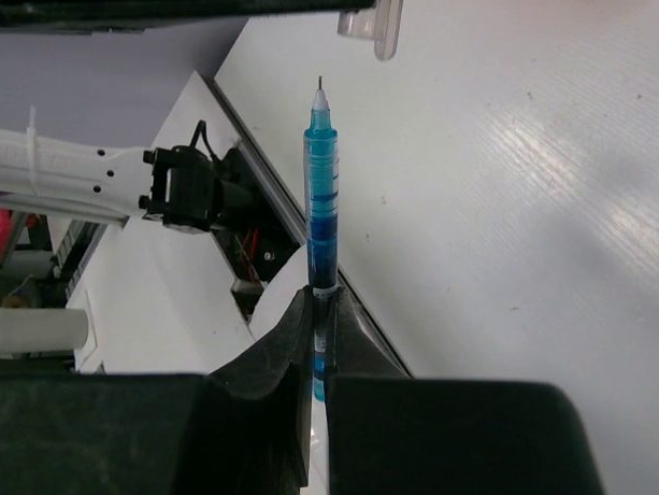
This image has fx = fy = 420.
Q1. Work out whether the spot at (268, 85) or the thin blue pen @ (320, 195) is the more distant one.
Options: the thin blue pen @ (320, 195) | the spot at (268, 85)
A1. the spot at (268, 85)

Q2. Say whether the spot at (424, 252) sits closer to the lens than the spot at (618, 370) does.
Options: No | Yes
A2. No

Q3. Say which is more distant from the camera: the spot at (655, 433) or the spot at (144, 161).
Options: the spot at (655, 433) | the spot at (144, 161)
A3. the spot at (144, 161)

